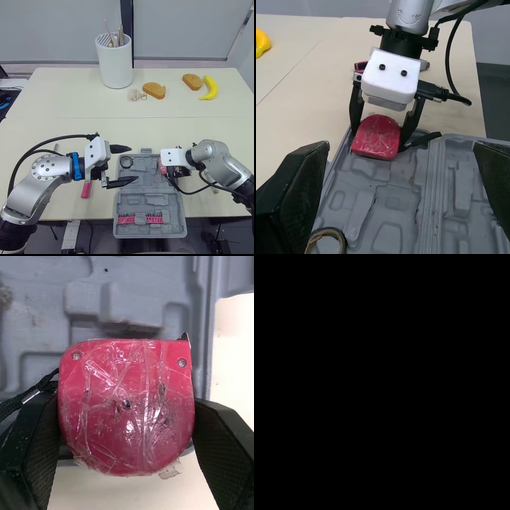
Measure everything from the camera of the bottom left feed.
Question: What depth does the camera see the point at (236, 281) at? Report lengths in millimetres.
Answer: Approximately 101 mm.

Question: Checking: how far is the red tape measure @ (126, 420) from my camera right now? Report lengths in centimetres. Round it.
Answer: 8 cm.

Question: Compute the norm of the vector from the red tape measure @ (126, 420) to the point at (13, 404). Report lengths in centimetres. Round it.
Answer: I'd say 5 cm.

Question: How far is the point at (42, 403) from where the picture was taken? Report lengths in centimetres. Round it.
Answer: It's 7 cm away.

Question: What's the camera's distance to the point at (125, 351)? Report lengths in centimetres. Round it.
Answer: 9 cm, roughly.

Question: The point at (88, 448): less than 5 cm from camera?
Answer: no

